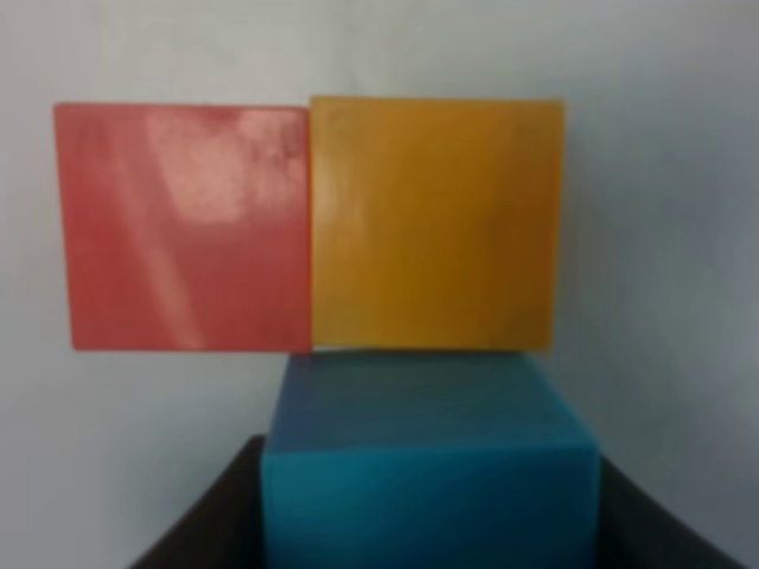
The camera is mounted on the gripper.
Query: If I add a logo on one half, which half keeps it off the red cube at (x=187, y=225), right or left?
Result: right
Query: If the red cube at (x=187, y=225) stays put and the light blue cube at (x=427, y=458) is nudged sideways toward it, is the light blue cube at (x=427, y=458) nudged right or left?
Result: left
